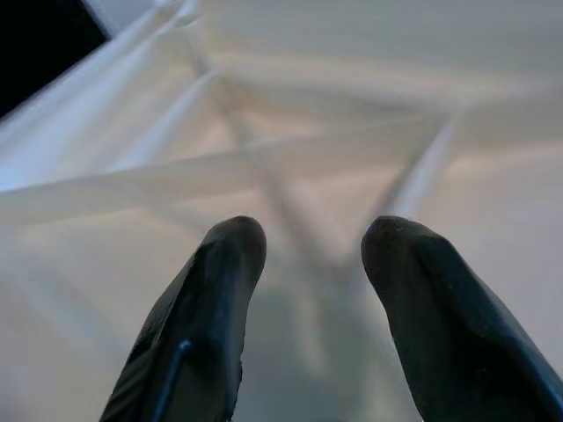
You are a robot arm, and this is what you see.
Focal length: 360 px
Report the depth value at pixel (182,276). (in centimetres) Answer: 7.0 cm.
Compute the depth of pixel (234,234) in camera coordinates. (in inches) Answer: 3.4 in.
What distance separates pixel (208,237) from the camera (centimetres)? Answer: 8.5 cm.
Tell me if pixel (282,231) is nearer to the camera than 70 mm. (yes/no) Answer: No.
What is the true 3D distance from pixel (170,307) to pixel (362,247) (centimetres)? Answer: 6.1 cm.
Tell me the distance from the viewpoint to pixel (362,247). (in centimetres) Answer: 10.6 cm.
